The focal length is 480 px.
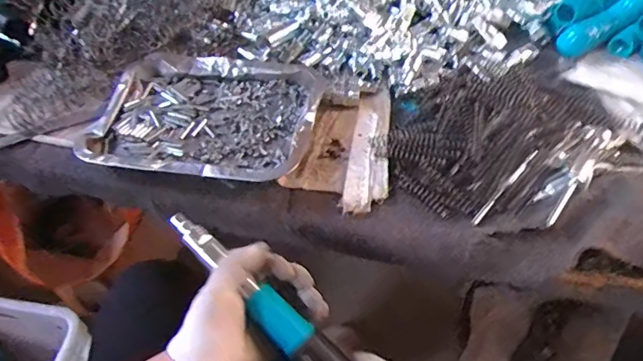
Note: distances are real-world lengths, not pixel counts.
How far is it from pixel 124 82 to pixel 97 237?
0.504 m

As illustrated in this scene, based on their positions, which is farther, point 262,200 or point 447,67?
point 447,67

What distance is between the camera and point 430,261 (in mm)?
461

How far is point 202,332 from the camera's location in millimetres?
375

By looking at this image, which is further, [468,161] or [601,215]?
[468,161]

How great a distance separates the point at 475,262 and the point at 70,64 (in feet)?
1.888

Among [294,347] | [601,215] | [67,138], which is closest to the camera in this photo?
[294,347]

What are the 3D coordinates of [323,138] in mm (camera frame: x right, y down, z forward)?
(2, -48, 558)

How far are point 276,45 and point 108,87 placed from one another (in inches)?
8.86

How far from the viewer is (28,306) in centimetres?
79.7

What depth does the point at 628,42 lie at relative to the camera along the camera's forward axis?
24.10 inches

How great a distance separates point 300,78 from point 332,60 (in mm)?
54

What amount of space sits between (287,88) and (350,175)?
150 mm

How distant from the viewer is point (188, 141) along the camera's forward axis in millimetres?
568

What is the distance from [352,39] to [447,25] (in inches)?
5.20

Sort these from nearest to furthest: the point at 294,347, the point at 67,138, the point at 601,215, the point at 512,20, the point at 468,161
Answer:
the point at 294,347
the point at 601,215
the point at 468,161
the point at 67,138
the point at 512,20

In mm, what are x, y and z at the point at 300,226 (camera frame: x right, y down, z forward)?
(-22, 47, 494)

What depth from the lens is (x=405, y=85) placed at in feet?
1.917

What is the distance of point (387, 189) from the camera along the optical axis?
1.647 feet

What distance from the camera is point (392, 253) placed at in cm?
47.2

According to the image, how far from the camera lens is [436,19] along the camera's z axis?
653 mm

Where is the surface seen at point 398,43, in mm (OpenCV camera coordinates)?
(97, -173, 609)

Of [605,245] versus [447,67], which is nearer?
[605,245]
